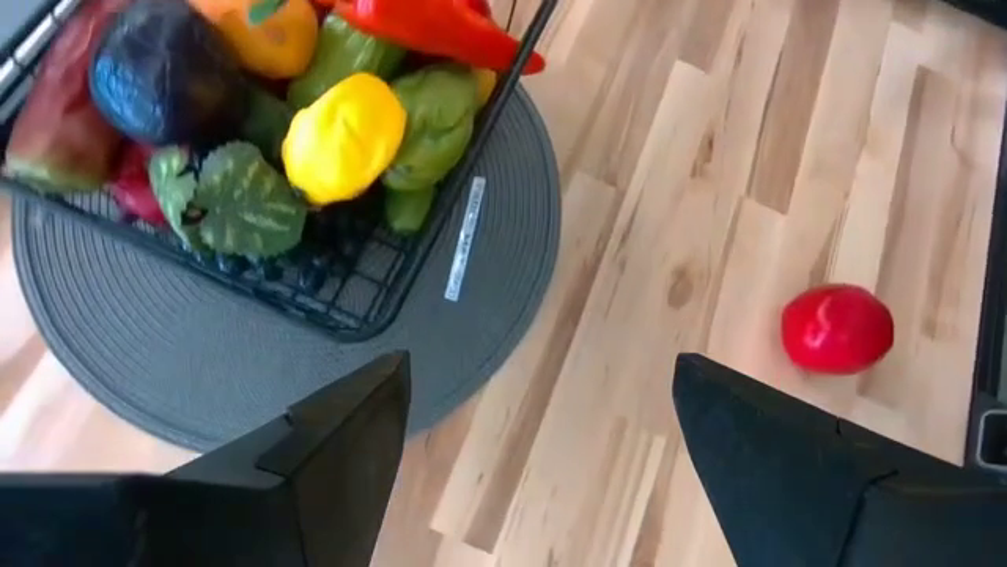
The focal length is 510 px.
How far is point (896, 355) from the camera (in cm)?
39.8
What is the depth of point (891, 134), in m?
0.453
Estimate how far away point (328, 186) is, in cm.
22.9
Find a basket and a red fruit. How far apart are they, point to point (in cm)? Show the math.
Basket: at (337, 284), depth ≈ 34.5 cm
Red fruit: at (837, 328), depth ≈ 34.2 cm
Offset in the image plane ≈ 34.0 cm
Depth offset = 34.5 - 34.2 = 0.3 cm
Distance = √(offset in the image plane² + depth offset²) = √(34.0² + 0.3²) = 34.0 cm
